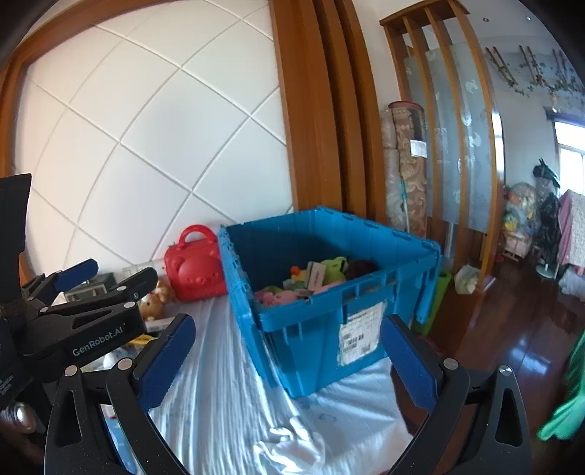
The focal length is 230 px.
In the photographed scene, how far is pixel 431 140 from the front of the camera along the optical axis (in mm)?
1048

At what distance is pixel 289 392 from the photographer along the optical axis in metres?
0.441

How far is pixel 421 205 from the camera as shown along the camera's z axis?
1.107 meters

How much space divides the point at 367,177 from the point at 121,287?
1.093 m

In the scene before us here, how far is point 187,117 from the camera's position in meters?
0.763

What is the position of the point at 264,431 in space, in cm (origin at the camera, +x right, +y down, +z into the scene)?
(-5.0, 37.8, 35.4)

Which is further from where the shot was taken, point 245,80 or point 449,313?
point 449,313

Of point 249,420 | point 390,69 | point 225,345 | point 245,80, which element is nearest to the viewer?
point 249,420

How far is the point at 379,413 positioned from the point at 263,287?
2.065 feet

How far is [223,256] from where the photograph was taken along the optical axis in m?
0.575

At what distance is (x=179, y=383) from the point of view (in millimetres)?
476

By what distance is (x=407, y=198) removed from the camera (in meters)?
1.110

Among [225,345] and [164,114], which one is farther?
[164,114]

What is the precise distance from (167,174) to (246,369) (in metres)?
0.796

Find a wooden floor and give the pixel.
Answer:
(512,329)

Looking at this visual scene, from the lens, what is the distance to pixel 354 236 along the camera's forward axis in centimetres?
67.0

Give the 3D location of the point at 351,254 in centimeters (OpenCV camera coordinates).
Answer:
(19.9, 1.8, 69.9)

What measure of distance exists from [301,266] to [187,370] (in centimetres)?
58.4
